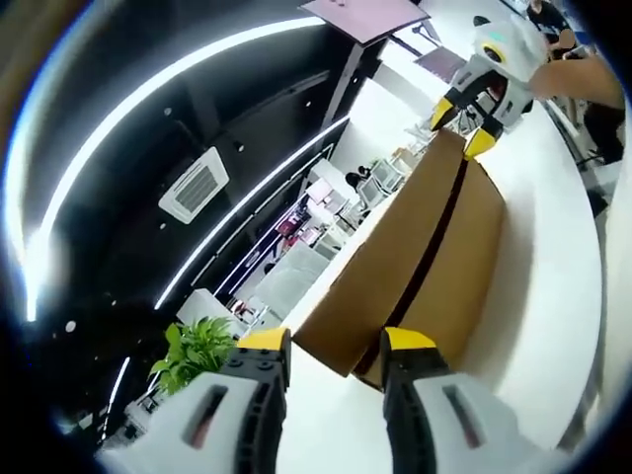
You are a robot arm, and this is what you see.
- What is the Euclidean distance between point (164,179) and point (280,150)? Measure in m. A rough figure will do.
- It comes to 2.69 m.
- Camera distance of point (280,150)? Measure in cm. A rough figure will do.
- That's 402 cm.
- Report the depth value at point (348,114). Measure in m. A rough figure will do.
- It's roughly 5.05 m from the lens.
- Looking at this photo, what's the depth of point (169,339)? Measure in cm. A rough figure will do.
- The camera is 42 cm from point (169,339).
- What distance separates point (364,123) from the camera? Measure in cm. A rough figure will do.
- Point (364,123) sits about 507 cm away.
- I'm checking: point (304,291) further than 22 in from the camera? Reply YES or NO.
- YES.
